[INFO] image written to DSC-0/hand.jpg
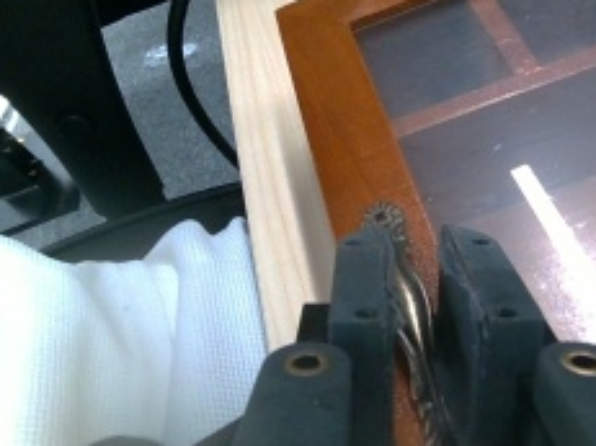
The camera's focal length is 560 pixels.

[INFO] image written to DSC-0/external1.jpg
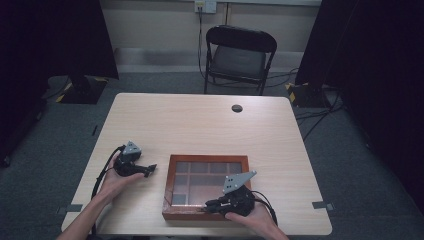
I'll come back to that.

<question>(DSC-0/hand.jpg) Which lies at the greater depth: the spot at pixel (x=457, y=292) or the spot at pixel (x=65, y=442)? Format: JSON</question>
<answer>{"estimate": "spot at pixel (x=65, y=442)"}</answer>
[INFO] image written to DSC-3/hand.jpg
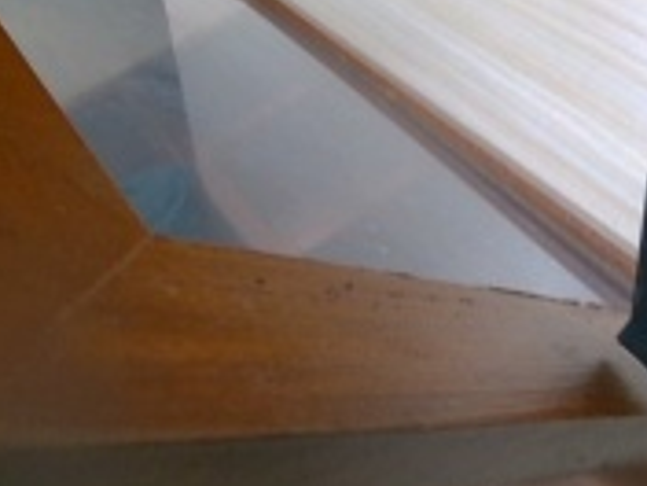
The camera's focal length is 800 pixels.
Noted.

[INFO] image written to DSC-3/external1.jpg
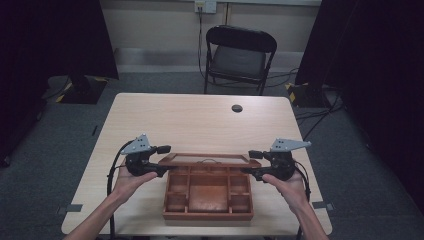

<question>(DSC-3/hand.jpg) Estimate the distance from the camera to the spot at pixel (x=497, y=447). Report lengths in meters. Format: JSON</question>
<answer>{"estimate_m": 0.09}</answer>
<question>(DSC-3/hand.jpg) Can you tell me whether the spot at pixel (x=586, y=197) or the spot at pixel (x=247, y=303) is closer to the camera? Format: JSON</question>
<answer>{"estimate": "spot at pixel (x=247, y=303)"}</answer>
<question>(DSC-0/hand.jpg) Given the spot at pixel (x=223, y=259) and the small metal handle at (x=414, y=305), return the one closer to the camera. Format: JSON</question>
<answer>{"estimate": "small metal handle at (x=414, y=305)"}</answer>
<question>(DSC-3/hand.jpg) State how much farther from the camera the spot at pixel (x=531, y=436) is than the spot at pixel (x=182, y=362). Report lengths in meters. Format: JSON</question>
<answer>{"estimate_m": 0.03}</answer>
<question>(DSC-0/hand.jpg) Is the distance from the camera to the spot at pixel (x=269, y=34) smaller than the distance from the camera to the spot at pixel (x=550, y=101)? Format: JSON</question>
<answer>{"estimate": false}</answer>
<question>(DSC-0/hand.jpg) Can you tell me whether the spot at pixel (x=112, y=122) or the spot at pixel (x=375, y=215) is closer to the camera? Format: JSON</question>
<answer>{"estimate": "spot at pixel (x=375, y=215)"}</answer>
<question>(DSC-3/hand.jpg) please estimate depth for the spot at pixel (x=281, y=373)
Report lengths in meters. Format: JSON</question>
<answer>{"estimate_m": 0.07}</answer>
